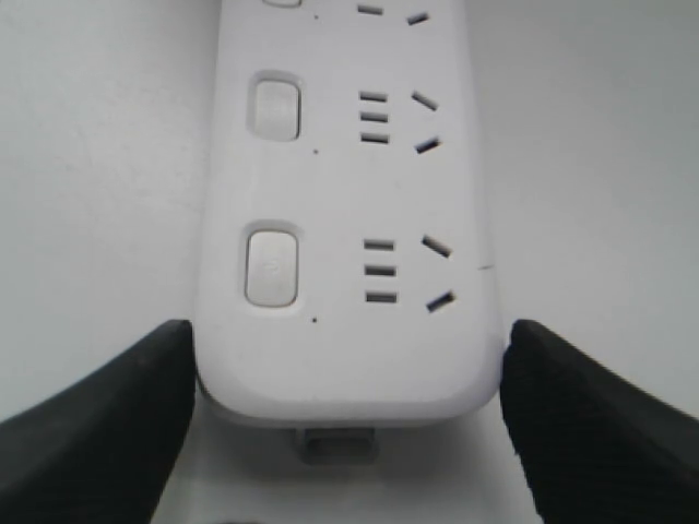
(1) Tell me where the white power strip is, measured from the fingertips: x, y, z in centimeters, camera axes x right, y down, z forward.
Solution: (-0.2, -1.8, -1.4)
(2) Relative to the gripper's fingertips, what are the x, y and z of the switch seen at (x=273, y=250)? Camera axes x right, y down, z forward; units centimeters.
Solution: (-1.7, -2.9, -1.2)
